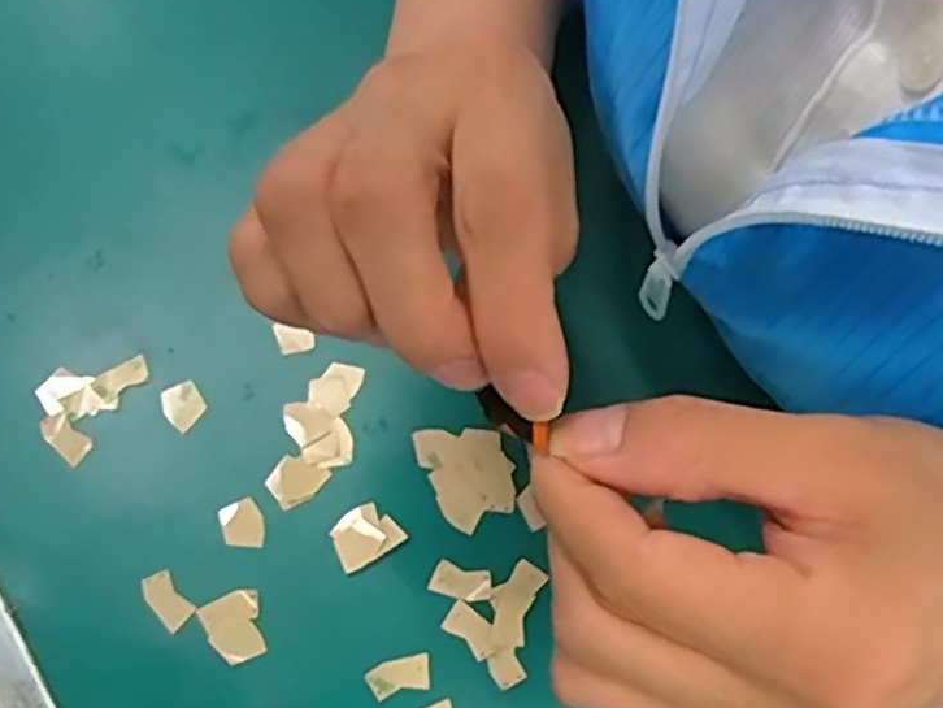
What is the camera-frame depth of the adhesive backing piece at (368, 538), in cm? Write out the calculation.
Edges: (340, 566), (398, 524)
Actual size across the line of sight ≈ 2.5 cm
Size in the image = √((398 - 340)² + (566 - 524)²) = 72 px
Focal length ≈ 930 px
Distance from the camera = focal length × actual size / size in the image = 930 × 2.5 / 72 = 32.3 cm
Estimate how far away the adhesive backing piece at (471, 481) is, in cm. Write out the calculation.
Edges: (423, 429), (471, 535)
Actual size across the line of sight ≈ 4.1 cm
Size in the image = √((471 - 423)² + (535 - 429)²) = 116 px
Distance from the camera = focal length × actual size / size in the image = 930 × 4.1 / 116 = 32.9 cm
